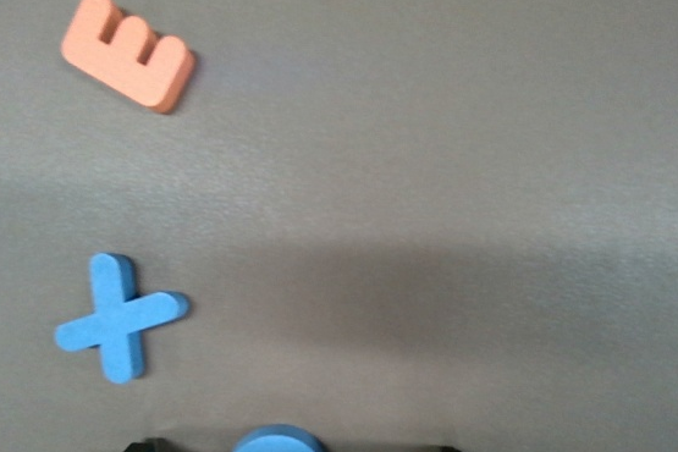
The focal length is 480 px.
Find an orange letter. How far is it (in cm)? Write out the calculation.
Location: (114, 48)
Endpoints: (73, 19), (184, 86)
Span in the image = sqrt((184 - 73)**2 + (86 - 19)**2) = 130 px
Real span ~ 3.4 cm
Distance from the camera = focal length * real span / span in the image = 480 * 3.4 / 130 = 12.6 cm
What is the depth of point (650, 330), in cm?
13.8
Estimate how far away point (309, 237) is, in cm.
13.9
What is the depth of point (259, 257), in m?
0.140
